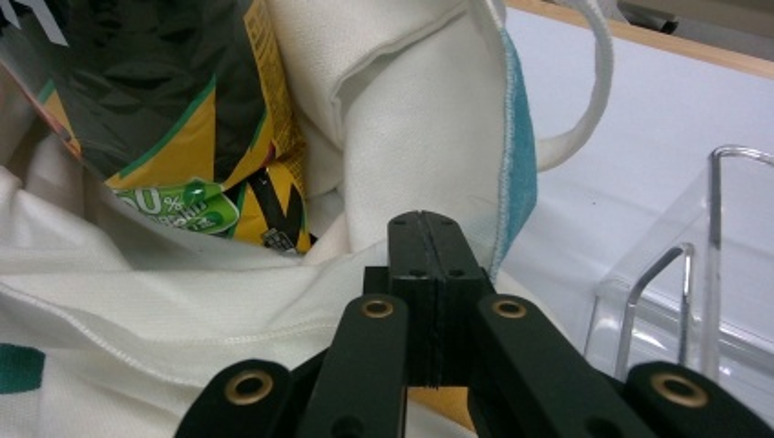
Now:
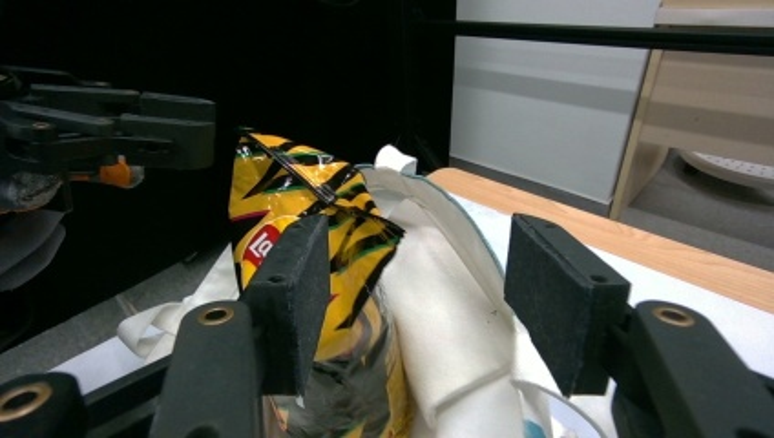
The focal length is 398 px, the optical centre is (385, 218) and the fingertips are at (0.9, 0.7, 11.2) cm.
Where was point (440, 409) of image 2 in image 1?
[352, 94]
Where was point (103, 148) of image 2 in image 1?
out of view
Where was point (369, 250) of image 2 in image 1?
out of view
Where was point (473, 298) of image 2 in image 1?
out of view
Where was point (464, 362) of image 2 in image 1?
[380, 11]
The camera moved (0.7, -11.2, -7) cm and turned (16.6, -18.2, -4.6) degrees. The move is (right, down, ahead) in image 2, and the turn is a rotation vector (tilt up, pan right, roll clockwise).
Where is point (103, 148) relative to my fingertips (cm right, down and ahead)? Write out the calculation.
Match in image 1: out of view, so can't triangulate
Depth by eye ~ 19.0 cm
Right of the camera ~ -13.7 cm
Down from the camera ~ -3.4 cm
From the fingertips = (right, down, depth) - fingertips = (-13.7, -3.4, 19.0) - (0.9, 0.7, 11.2) = (-14.6, -4.1, 7.8) cm
Would closing now pinch that exact spot? no
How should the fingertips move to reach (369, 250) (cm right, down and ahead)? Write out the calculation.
Match in image 1: out of view, so can't triangulate
Depth by eye ~ 17.6 cm
Right of the camera = (x - centre x) * depth / focal length = (369 - 385) * 17.6 / 398 = -0.7 cm
Down from the camera = (y - centre y) * depth / focal length = (250 - 218) * 17.6 / 398 = 1.4 cm
From the fingertips = (right, down, depth) - fingertips = (-0.7, 1.4, 17.6) - (0.9, 0.7, 11.2) = (-1.6, 0.7, 6.4) cm
Would closing now pinch that exact spot? no
